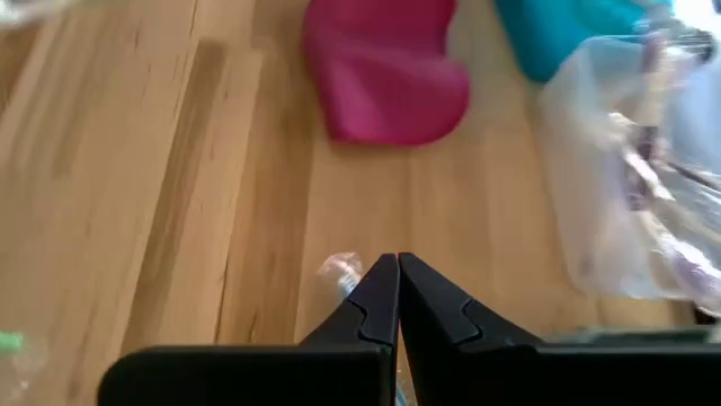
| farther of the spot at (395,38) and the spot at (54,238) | the spot at (395,38) |
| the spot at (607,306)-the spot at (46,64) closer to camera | the spot at (46,64) |
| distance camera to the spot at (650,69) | 25 centimeters |
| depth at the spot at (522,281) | 26 centimeters |
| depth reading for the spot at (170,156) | 22 centimeters |
